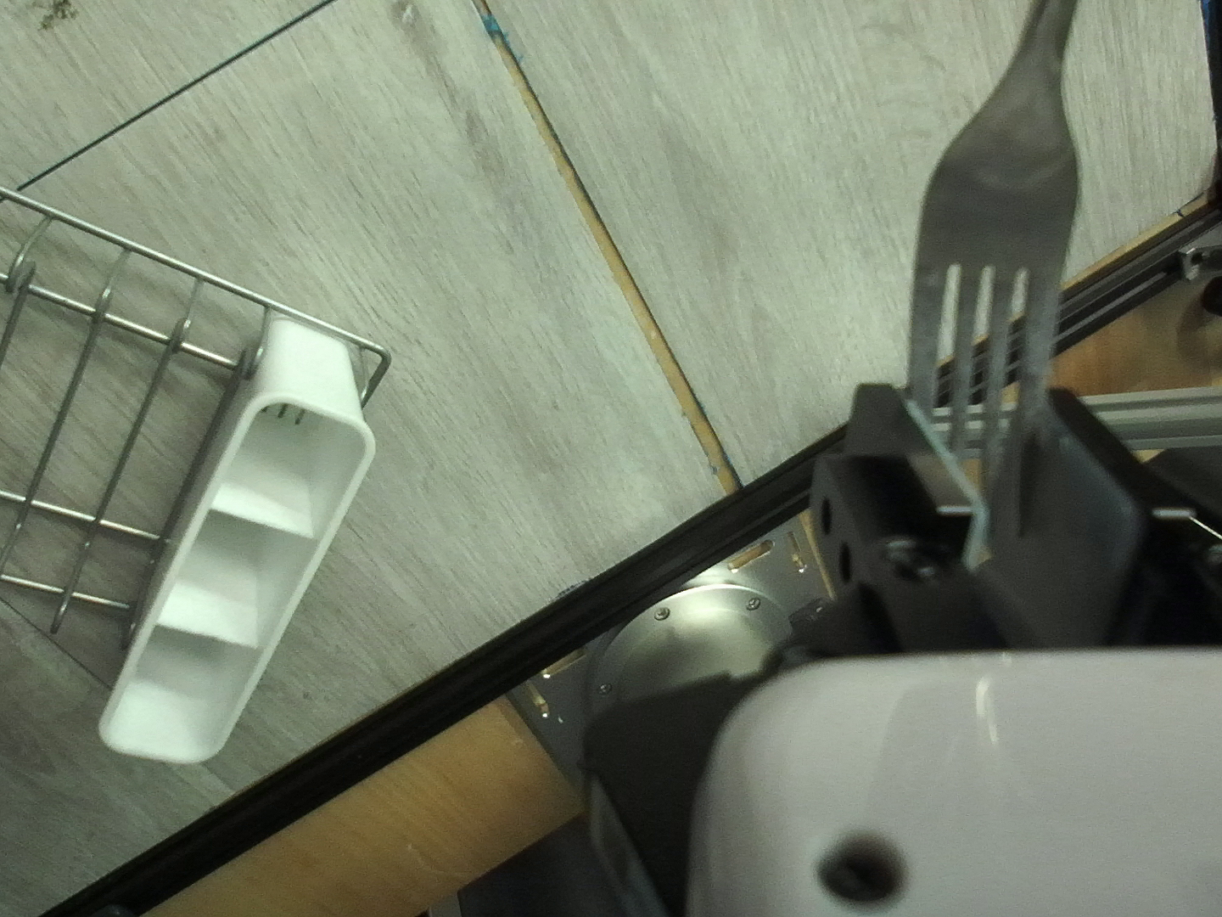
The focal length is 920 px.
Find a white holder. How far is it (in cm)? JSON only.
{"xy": [323, 365], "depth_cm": 33.9}
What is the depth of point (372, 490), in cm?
43.2
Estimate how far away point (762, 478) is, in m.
0.496
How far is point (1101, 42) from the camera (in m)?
0.436
